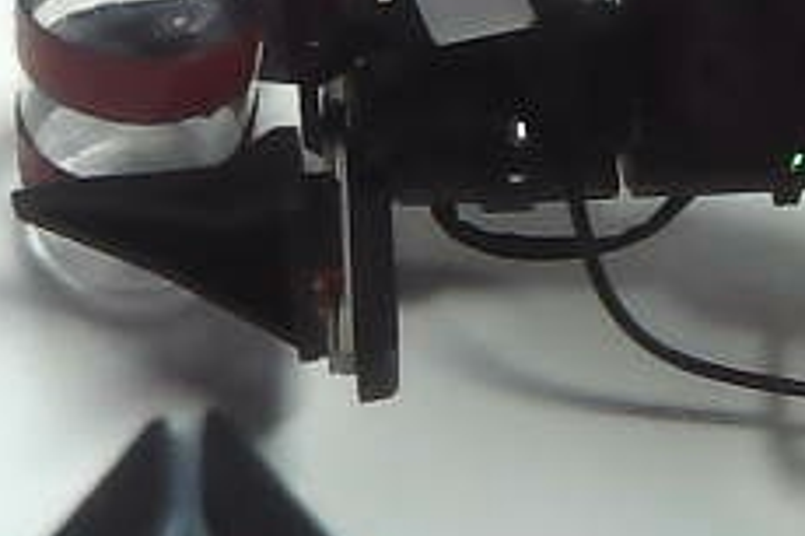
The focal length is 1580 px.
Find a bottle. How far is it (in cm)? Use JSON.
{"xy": [138, 54], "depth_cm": 36.6}
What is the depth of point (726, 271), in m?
0.47
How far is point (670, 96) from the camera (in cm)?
37.5
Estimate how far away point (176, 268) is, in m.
0.39
